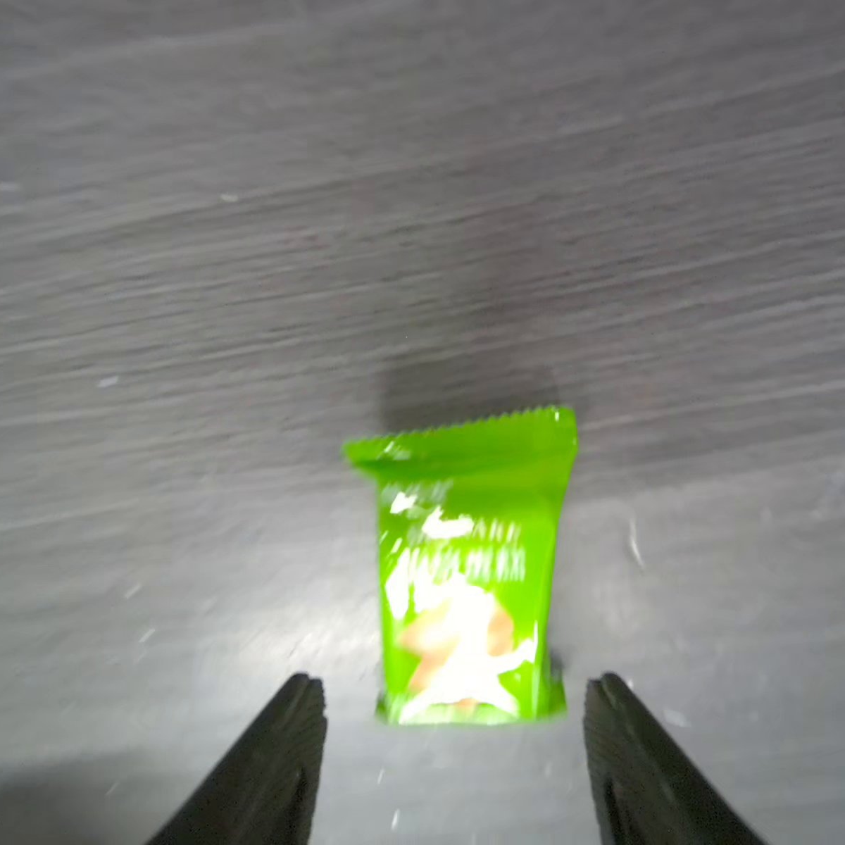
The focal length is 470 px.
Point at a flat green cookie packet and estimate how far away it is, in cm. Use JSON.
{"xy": [466, 562], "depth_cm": 11.6}
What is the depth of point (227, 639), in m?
0.143
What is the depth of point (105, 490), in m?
0.133
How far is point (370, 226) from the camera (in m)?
0.114
